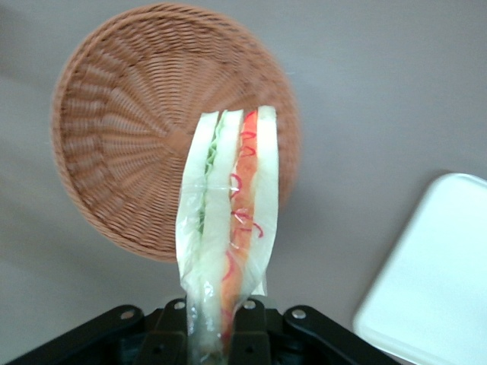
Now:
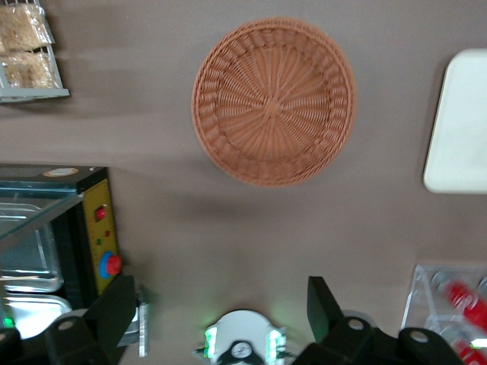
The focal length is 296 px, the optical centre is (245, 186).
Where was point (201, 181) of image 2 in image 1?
[52, 202]
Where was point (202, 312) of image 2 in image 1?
out of view
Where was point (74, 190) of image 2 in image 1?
out of view
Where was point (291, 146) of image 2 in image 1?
hidden
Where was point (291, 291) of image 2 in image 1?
out of view
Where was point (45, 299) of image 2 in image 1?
out of view
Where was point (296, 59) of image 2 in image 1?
[234, 89]
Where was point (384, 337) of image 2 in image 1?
on the gripper
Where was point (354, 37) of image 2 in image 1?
[324, 93]
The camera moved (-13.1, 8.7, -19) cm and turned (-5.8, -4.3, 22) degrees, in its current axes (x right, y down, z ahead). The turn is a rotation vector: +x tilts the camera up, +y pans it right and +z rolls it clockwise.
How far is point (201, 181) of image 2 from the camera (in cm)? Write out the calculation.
Match in image 1: (52, 202)
Lens distortion: small
With the camera's turn undone = (52, 202) rotated by (5.8, 4.3, -22) degrees = (97, 236)
Disparity in x = 97 − 201 = -104 px
Pixels from centre = 97 − 245 = -148 px
Depth = (focal length × move right − pixels from centre × move ahead) ÷ disparity = (296 × (-13.1) − (-148) × (-19)) ÷ (-104) = (-3877.6 − 2812) ÷ (-104) = -6689.6 ÷ (-104) = 64.3 cm
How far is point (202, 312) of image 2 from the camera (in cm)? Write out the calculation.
Match in image 1: out of view, so can't triangulate
Depth ≈ 74.9 cm
